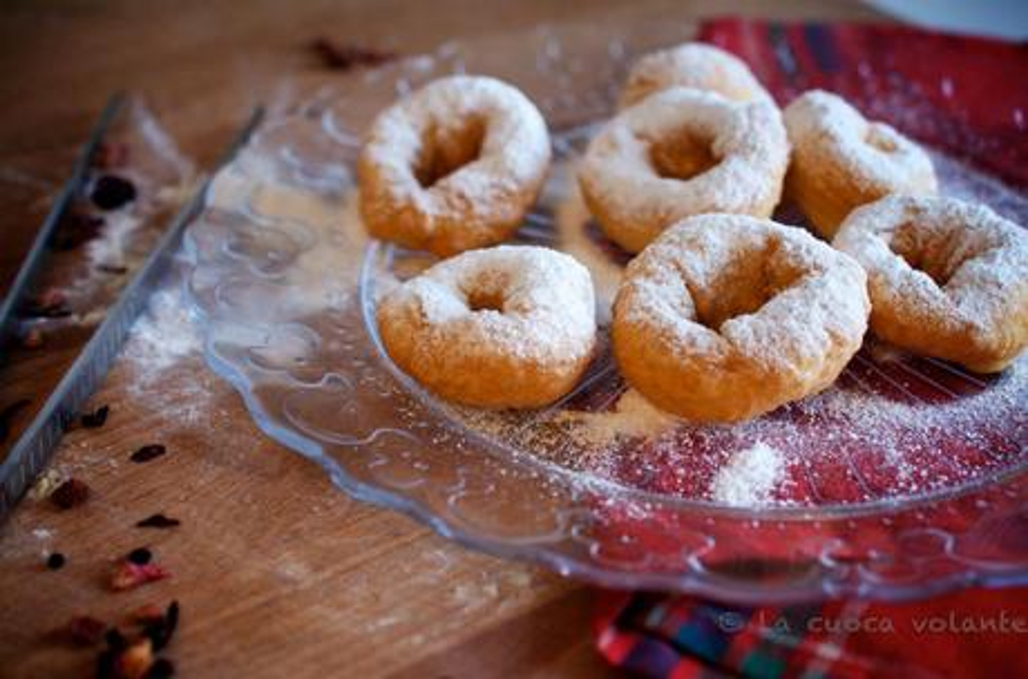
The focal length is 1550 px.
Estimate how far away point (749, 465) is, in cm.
45.5
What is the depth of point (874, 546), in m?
0.428
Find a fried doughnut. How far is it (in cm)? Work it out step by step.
Pixel: (736, 318)
Opposite edges: (613, 336), (865, 298)
Apparent size = sqrt((865 - 613)^2 + (336 - 298)^2) = 255 px
Physical size ≈ 7.7 cm
Distance = focal length * physical size / apparent size = 1550 * 7.7 / 255 = 46.8 cm
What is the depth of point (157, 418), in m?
0.485
